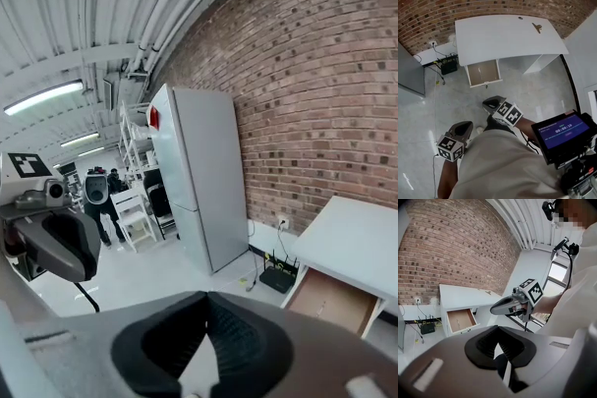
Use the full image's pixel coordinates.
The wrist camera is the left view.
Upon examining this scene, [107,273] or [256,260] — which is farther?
[107,273]

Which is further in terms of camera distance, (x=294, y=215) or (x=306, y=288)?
(x=294, y=215)

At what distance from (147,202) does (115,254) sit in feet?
3.188

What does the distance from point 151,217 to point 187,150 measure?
68.28 inches

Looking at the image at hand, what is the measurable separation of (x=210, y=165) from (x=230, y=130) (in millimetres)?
360

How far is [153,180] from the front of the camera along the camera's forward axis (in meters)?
2.167

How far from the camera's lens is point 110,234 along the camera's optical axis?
2.916m

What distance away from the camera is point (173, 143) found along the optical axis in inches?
38.84

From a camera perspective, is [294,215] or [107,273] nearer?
[294,215]

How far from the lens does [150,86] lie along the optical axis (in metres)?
2.726

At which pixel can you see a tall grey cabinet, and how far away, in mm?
(202, 175), 1073 mm

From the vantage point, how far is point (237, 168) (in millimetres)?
1254

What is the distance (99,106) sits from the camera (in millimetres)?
3415

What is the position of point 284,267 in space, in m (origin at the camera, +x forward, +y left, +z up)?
(1.107, -0.759, -0.596)

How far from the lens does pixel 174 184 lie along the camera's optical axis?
1.221 m

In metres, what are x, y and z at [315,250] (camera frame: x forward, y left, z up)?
(0.366, -0.359, -0.153)

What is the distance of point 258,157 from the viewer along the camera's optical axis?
1.172 meters

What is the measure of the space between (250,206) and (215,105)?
951 mm
